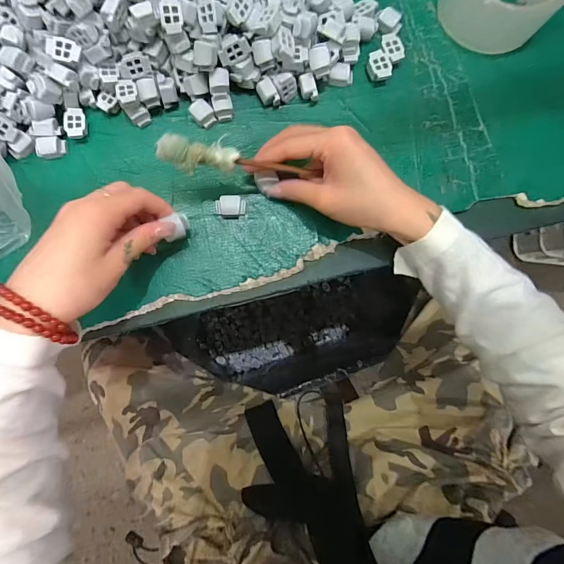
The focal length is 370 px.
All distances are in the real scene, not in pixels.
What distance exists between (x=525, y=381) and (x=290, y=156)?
0.249 meters

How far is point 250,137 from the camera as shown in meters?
0.335

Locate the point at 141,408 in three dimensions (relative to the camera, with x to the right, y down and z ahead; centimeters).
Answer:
(-19.9, 17.5, 52.3)

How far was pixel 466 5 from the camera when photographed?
1.091ft

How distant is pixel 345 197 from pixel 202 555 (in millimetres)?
430

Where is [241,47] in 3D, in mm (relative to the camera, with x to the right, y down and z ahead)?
(-35, -202, 298)

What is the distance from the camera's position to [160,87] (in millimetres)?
307

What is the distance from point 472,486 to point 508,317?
282 millimetres

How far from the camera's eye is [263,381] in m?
0.948

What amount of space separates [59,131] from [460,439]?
1.839 ft

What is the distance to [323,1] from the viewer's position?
31.5 cm

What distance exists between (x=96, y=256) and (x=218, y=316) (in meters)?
0.864

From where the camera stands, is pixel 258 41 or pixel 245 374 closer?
pixel 258 41

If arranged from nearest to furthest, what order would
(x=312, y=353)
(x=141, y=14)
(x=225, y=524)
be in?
(x=141, y=14)
(x=225, y=524)
(x=312, y=353)

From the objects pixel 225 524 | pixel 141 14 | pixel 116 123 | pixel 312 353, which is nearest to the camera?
pixel 141 14

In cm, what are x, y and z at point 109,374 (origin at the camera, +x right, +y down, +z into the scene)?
(-26.1, 13.6, 55.2)

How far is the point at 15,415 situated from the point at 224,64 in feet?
0.998

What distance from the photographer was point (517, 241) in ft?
3.884

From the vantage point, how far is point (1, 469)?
0.224 metres

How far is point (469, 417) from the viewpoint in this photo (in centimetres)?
50.1

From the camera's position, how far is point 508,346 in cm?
30.3

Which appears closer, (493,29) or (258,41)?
(258,41)
